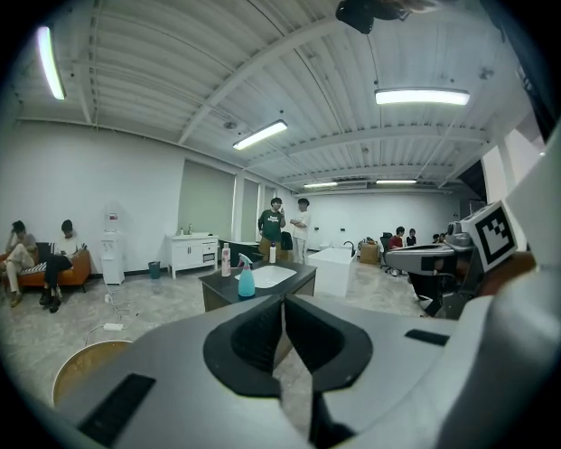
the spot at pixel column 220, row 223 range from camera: 11.4 feet
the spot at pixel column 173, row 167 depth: 7.6 feet
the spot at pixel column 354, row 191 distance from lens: 14.3 feet
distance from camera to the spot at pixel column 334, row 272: 6.7 feet
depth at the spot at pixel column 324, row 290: 6.9 feet
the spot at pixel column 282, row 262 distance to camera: 4.1 feet
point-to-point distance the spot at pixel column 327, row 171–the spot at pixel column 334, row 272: 10.2 feet
